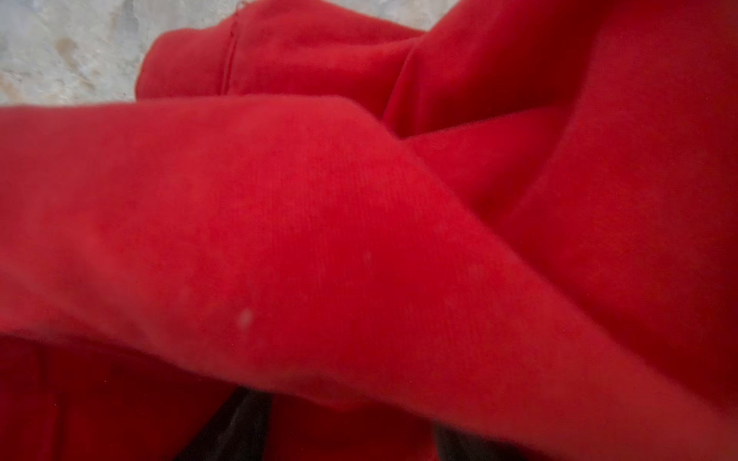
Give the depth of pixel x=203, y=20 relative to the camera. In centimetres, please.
Pixel x=203, y=20 sits about 13.3 cm away.
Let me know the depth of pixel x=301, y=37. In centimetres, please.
It's roughly 8.6 cm from the lens.
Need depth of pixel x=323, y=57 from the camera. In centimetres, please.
About 8.3 cm from the camera.
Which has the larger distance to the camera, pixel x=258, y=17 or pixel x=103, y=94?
I'd go with pixel x=103, y=94.
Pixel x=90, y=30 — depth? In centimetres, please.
I'd estimate 13.7 cm.
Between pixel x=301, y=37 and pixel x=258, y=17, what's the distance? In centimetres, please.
Just about 1.5 cm.
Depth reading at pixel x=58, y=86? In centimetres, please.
I'd say 14.1 cm.
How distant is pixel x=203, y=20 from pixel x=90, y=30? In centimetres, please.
Approximately 6.3 cm.
